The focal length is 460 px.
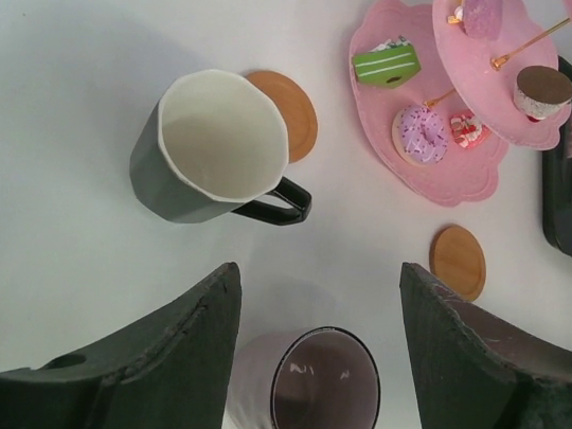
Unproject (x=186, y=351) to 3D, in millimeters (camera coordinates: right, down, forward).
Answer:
(-19, 27, 91)

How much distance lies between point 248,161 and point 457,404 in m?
0.256

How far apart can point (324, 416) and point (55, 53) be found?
33.9cm

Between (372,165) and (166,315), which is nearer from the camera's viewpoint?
(166,315)

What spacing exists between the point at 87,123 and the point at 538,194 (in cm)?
57.9

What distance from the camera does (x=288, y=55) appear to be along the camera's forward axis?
0.454 meters

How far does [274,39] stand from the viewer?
449mm

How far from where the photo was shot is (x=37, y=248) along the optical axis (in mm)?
314

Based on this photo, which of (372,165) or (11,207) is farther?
(372,165)

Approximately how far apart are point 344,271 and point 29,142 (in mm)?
274

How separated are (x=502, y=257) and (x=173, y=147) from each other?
0.422m

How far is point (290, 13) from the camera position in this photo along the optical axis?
1.531 ft

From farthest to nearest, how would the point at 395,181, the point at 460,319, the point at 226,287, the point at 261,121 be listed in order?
the point at 395,181 → the point at 261,121 → the point at 226,287 → the point at 460,319

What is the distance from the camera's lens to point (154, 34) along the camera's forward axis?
1.272 feet

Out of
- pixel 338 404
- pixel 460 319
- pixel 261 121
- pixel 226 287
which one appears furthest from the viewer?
pixel 338 404

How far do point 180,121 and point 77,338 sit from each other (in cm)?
16.2

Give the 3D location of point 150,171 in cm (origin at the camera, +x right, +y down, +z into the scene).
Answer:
(-8.0, -2.6, 28.0)

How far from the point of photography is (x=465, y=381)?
8.0cm

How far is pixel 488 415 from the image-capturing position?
6.8 cm

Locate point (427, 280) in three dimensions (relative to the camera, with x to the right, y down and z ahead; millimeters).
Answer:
(38, 18, 119)

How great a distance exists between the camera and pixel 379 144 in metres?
0.479

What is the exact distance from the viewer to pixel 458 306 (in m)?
0.100

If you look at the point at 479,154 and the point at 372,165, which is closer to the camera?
the point at 372,165
